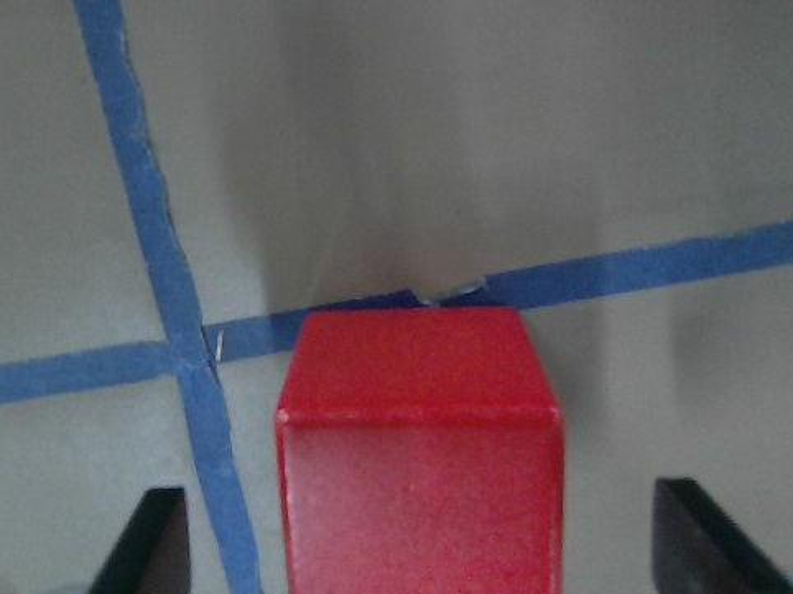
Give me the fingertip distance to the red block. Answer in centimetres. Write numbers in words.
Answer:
Four centimetres
